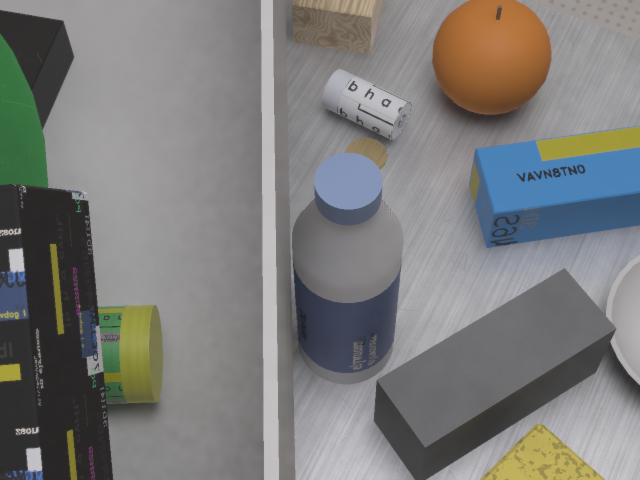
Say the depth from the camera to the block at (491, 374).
0.567 meters
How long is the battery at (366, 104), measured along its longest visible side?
0.054 meters
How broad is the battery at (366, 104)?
0.025 meters
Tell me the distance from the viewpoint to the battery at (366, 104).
0.693 meters
